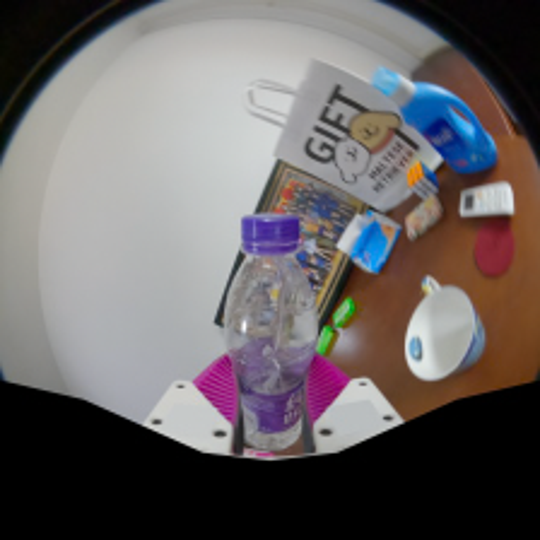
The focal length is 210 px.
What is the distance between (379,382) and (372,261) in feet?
0.898

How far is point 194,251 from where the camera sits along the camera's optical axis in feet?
2.317

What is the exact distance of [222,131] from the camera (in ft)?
2.050

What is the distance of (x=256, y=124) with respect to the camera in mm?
623

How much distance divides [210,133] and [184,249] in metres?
0.437

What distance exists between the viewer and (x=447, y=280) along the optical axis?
0.250 meters

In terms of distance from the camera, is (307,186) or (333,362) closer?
(333,362)

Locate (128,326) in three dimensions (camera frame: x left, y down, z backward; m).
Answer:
(0.638, 0.259, -0.757)

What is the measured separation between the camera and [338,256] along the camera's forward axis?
0.629 m

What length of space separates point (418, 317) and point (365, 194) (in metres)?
0.392

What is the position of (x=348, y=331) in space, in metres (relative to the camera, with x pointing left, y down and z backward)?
(-0.202, 0.165, -0.511)

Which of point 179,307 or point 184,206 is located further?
point 179,307

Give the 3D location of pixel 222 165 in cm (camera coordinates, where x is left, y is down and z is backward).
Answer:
(16.7, -35.8, -65.2)

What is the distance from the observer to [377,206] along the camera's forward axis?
1.646ft

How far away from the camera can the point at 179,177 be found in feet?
2.139

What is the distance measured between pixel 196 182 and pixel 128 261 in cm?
41.5

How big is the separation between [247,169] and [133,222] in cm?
47.8

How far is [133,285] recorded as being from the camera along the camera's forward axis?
72.3cm

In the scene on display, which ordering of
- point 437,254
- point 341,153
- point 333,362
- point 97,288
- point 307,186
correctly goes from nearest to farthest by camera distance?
point 437,254
point 341,153
point 333,362
point 307,186
point 97,288

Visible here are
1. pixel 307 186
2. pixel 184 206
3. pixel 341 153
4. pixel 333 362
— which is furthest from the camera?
pixel 184 206

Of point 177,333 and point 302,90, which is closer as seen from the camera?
point 302,90

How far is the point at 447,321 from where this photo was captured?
17.0 centimetres

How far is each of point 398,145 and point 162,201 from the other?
0.748 meters
